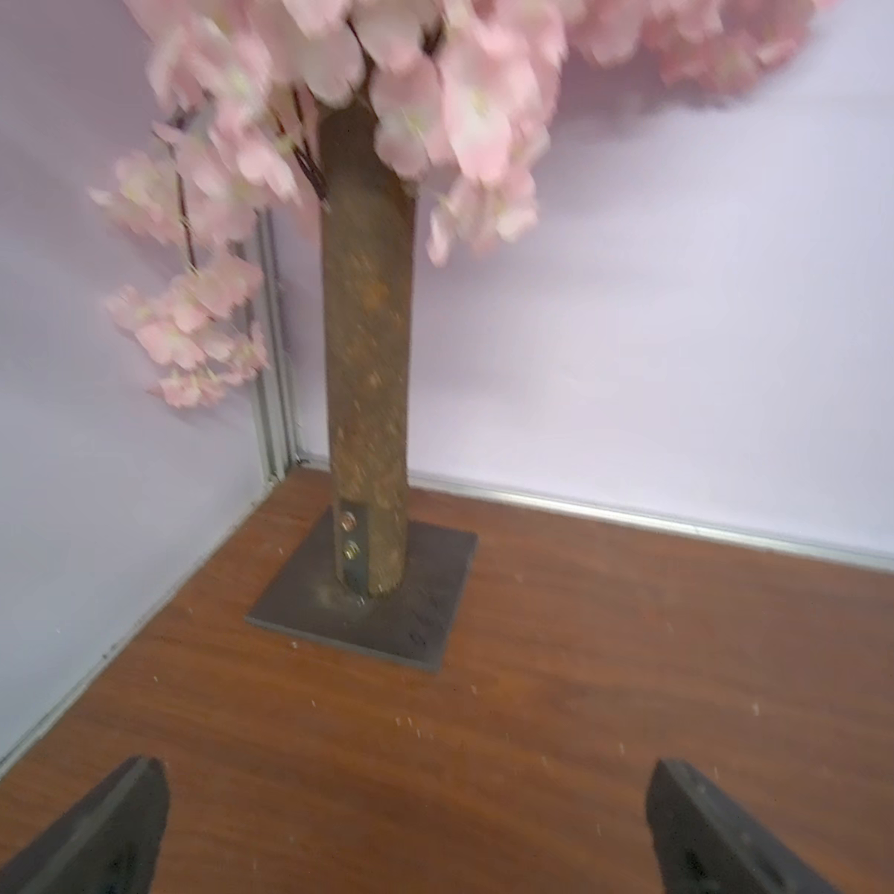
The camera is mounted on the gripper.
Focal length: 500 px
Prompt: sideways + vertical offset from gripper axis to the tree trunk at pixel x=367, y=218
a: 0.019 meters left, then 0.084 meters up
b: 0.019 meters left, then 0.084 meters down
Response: a: 0.019 meters left, then 0.084 meters up

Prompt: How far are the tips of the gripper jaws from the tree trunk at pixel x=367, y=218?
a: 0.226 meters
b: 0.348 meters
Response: a: 0.226 meters

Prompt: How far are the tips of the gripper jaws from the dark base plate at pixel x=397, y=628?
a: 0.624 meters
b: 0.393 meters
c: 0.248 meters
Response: c: 0.248 meters

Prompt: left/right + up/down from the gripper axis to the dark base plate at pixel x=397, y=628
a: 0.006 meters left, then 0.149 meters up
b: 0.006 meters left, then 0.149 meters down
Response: b: 0.006 meters left, then 0.149 meters down

